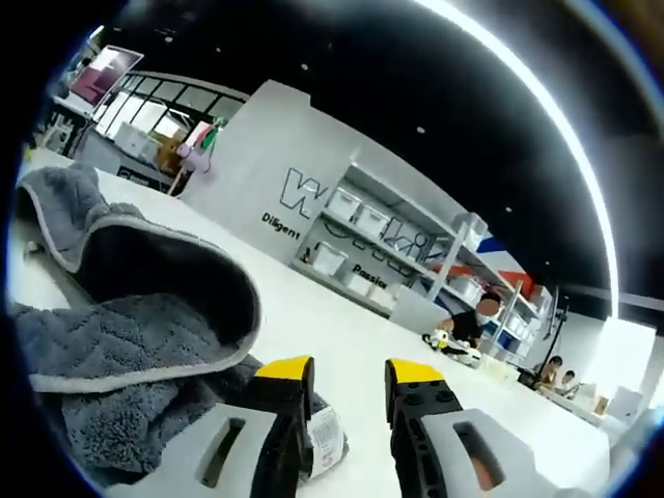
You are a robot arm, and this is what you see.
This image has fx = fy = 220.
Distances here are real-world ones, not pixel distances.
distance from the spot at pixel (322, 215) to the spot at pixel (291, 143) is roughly 1.056 meters
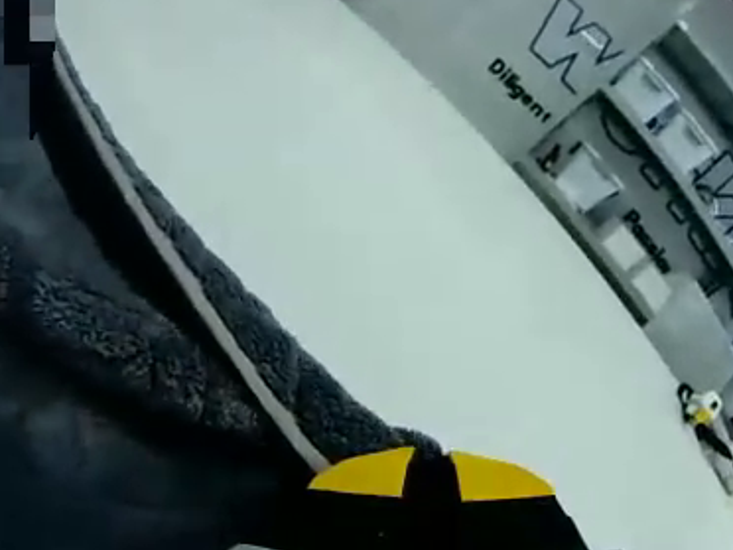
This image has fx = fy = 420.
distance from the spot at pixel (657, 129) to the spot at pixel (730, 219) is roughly 1.016 meters
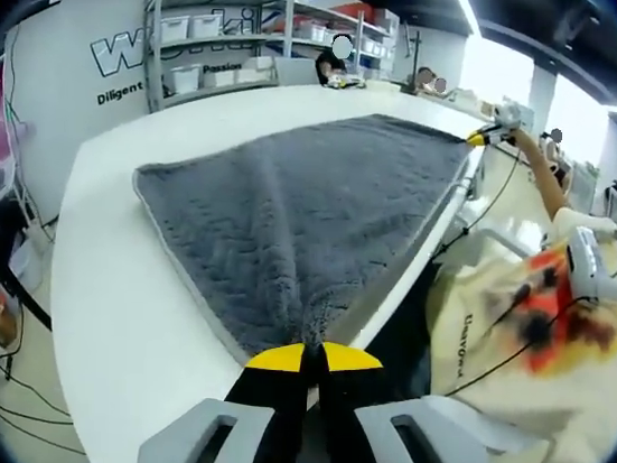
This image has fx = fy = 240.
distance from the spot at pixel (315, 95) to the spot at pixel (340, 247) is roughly 1.019 meters
